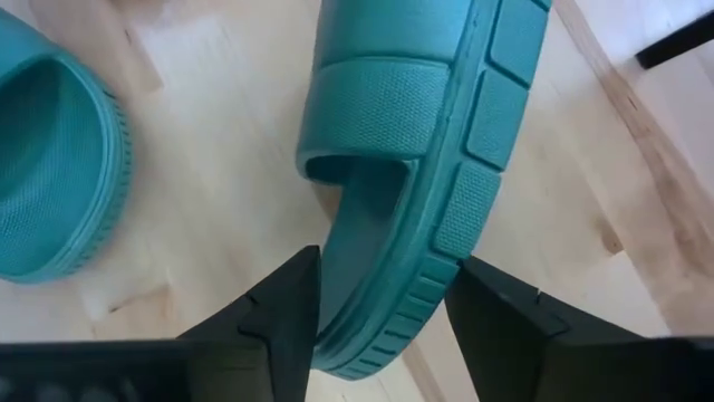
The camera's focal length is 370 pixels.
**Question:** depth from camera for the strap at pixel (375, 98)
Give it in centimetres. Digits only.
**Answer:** 8.4

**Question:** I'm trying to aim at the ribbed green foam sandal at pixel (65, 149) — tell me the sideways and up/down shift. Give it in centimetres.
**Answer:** left 14.6; up 1.8

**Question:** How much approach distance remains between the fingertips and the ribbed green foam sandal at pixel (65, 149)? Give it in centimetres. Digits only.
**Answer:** 6.9

